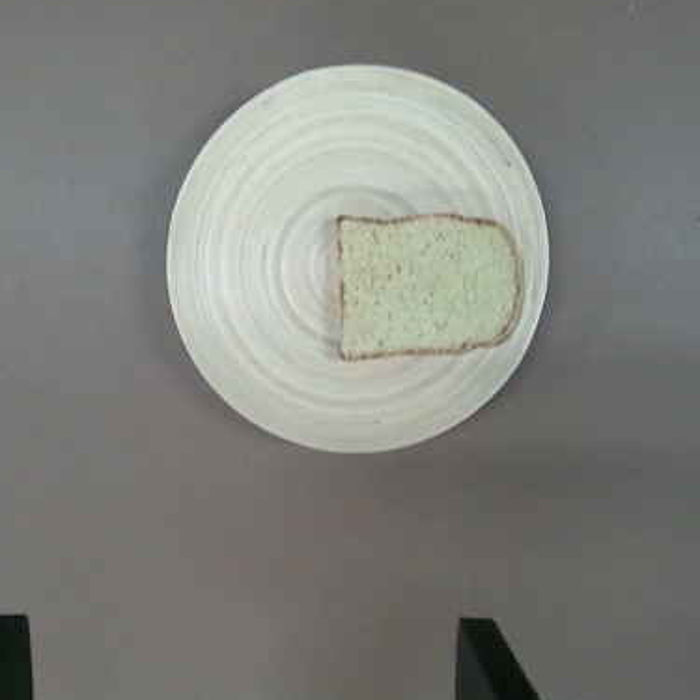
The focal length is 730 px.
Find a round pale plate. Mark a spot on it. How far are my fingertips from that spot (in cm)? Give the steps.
Where the fingertips would meet: at (244, 660), depth ≈ 16.4 cm
Round pale plate: at (364, 140), depth ≈ 57.3 cm
Forward = object depth − fingertip depth = 57.3 − 16.4 = 40.9 cm
Right of the fingertips ≈ 7.0 cm
Down from the fingertips ≈ -25.7 cm
Straight-line distance = √(forward² + right² + down²) = √(40.9² + 7.0² + (-25.7)²) = 48.8 cm
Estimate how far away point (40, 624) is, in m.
0.671
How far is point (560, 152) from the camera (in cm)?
59.4
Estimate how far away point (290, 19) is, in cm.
58.5
